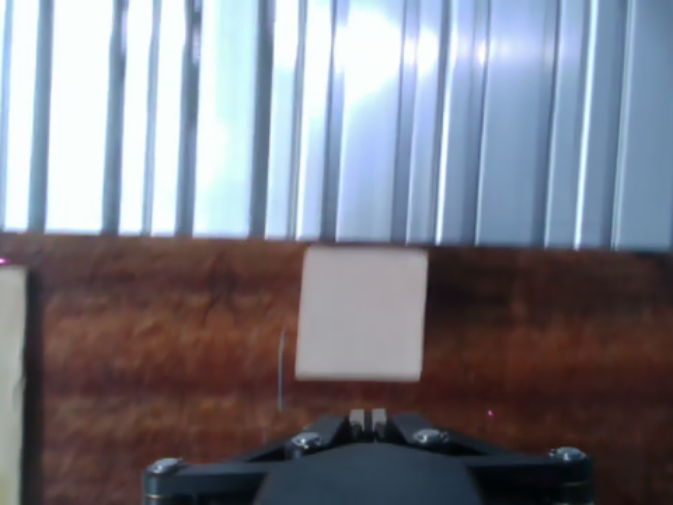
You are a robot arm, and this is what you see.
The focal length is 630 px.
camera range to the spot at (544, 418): 35.6 cm.
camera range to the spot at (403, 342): 29.6 cm.
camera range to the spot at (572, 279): 35.4 cm.
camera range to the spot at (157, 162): 36.1 cm.
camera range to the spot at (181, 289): 36.0 cm.
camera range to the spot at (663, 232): 35.3 cm.
